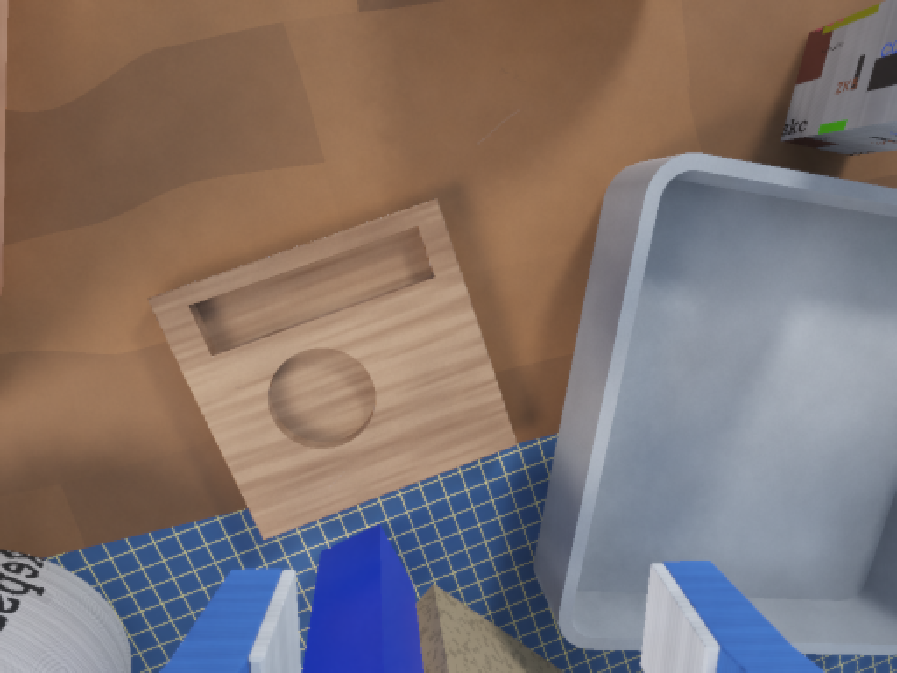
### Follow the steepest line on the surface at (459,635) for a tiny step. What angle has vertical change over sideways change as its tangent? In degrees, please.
90

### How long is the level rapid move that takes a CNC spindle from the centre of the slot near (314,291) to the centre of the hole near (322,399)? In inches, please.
1.5

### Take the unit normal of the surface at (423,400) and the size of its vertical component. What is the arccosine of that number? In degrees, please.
0

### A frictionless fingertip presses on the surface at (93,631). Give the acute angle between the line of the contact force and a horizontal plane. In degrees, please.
15

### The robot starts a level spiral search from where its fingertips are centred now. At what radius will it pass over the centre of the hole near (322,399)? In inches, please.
1.5

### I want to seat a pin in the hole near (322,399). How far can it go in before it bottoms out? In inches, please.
0.2

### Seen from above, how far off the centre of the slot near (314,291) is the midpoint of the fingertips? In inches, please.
2.5

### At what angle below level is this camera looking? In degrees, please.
75

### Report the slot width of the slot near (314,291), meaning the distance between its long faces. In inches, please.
0.7

